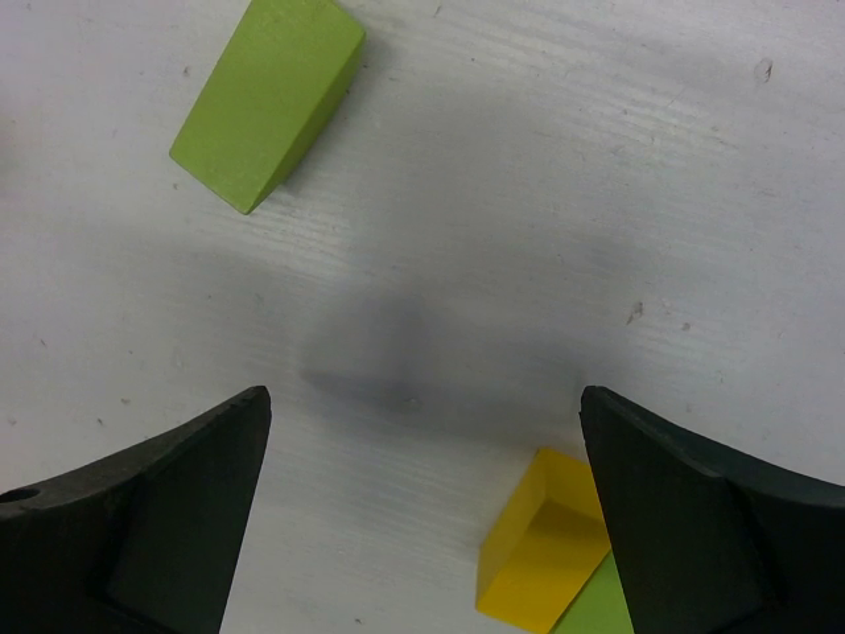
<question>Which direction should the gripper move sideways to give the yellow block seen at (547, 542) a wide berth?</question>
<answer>left</answer>
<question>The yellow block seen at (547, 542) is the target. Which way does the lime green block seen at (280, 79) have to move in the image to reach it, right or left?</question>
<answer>right</answer>
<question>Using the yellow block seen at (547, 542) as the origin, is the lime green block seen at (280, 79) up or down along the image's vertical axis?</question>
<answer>up</answer>
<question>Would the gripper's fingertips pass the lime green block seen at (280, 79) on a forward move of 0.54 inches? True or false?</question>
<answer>false</answer>
